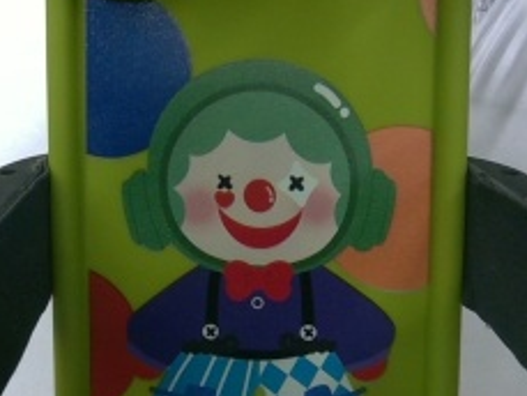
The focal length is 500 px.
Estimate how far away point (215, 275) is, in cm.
8.3
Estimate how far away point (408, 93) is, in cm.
8.1
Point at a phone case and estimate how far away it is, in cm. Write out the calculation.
Location: (258, 77)
Edges: (49, 147), (463, 147)
Span in the image = 463 - 49 = 414 px
Actual span ~ 6.8 cm
Distance from the camera = focal length * actual span / span in the image = 500 * 6.8 / 414 = 8.2 cm
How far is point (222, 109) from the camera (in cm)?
8.1
